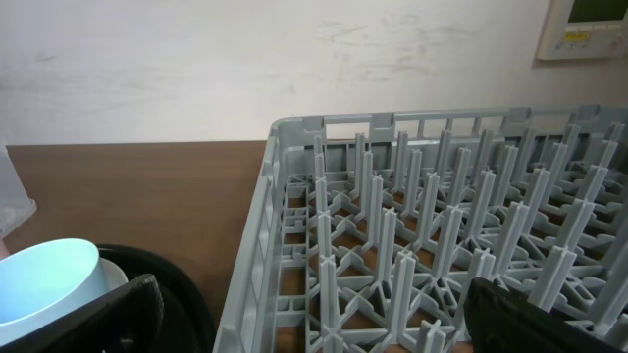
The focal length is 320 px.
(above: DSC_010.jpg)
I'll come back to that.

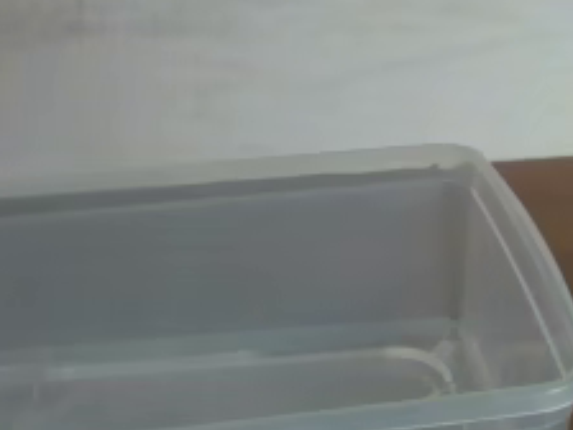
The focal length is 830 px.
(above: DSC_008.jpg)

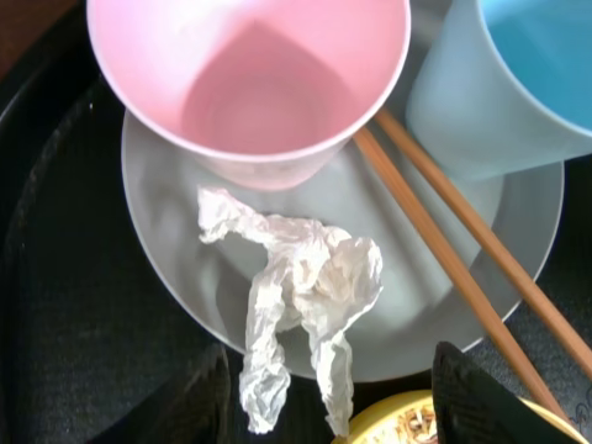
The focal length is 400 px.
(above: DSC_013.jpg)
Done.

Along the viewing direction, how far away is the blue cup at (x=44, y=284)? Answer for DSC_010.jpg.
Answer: 9.0 inches
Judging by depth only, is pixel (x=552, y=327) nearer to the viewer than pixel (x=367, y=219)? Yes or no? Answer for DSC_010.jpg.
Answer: yes
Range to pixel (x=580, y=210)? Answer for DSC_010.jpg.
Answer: 12.3 inches
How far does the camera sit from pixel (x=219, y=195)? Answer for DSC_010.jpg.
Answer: 18.7 inches
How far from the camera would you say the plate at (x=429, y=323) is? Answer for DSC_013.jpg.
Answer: 6.8 inches
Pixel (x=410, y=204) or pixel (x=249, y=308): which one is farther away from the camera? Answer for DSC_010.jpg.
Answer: pixel (x=410, y=204)
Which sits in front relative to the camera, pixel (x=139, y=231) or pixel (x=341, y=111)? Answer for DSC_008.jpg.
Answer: pixel (x=139, y=231)
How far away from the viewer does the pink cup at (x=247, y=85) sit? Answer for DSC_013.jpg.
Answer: 7.2 inches
